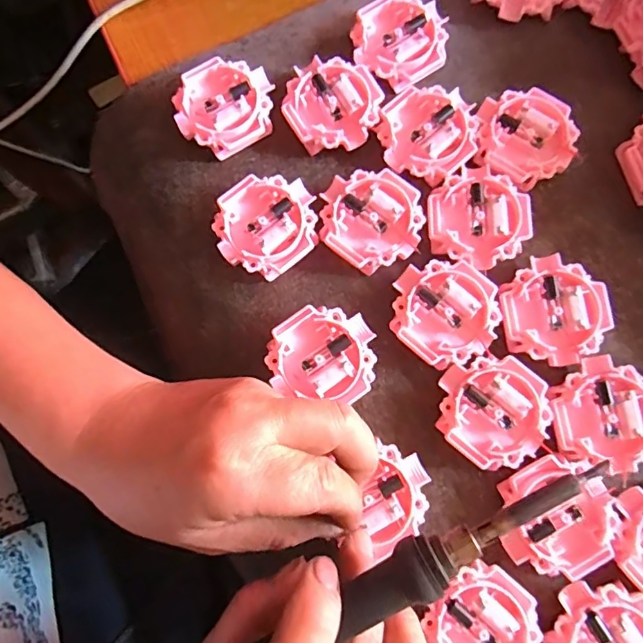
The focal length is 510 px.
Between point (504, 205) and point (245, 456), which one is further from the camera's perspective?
point (504, 205)

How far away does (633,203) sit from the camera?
28.2cm

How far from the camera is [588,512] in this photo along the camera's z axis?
24.4 cm

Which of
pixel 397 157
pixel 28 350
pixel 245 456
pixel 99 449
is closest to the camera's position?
pixel 245 456

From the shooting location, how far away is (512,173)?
0.274m

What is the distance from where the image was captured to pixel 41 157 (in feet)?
1.970

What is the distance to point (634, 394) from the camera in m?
0.248

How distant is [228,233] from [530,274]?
0.515 ft

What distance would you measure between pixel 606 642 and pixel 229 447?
0.192 m

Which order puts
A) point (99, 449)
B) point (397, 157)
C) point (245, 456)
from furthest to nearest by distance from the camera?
point (397, 157), point (99, 449), point (245, 456)

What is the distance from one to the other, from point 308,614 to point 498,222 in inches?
7.88

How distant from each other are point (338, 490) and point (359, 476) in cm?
2.3

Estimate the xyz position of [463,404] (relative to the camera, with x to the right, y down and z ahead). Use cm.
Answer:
(6.9, 4.1, 25.1)

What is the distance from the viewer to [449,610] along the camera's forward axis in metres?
0.232

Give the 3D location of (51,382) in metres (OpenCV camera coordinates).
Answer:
(-0.126, 0.029, 0.241)

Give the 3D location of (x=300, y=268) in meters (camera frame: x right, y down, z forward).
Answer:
(-0.011, -0.029, 0.277)

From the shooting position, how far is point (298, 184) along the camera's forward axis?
275 mm

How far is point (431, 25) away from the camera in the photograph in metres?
0.291

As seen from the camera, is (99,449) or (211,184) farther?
(211,184)

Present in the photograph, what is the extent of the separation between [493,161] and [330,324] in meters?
0.125

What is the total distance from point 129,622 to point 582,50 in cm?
43.5

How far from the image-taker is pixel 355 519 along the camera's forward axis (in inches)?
8.61

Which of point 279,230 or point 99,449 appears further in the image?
point 279,230
